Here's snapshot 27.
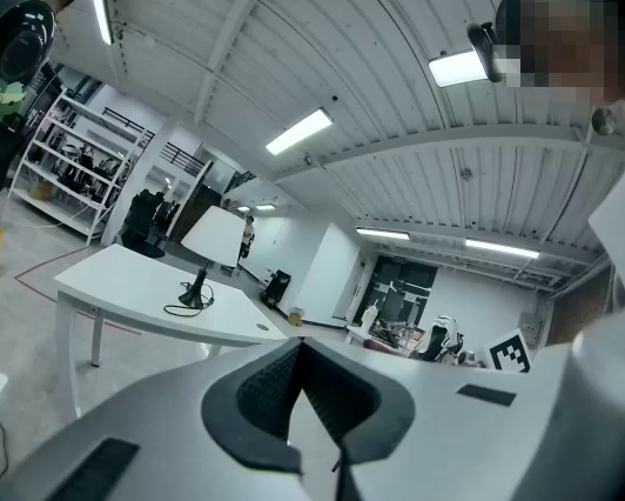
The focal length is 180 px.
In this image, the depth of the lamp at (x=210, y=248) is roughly 0.52 meters.
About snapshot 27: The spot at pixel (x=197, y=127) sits 2.66 meters from the camera.
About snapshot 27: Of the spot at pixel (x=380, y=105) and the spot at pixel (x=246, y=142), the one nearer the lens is the spot at pixel (x=380, y=105).
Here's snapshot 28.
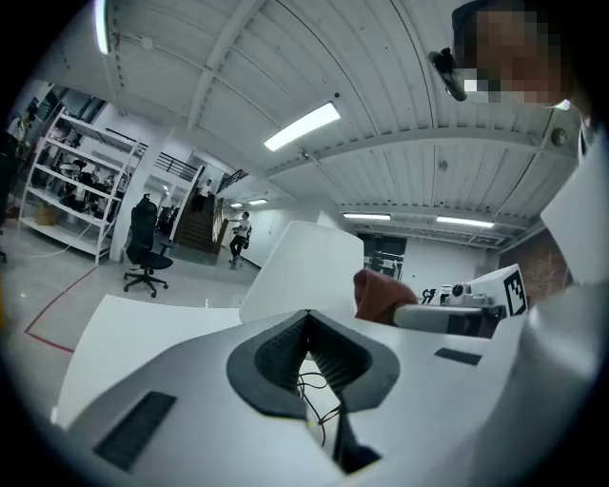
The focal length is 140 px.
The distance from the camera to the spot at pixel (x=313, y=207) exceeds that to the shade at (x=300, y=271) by 3.63 meters.
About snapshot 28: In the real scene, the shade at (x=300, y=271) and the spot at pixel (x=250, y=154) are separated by 3.55 meters, point to point.
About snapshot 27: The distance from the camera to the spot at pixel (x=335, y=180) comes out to 3.20 meters.
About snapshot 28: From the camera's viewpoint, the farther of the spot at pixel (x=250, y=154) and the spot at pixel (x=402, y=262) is the spot at pixel (x=402, y=262).
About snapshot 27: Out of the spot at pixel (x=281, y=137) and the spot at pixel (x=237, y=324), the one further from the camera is the spot at pixel (x=281, y=137).
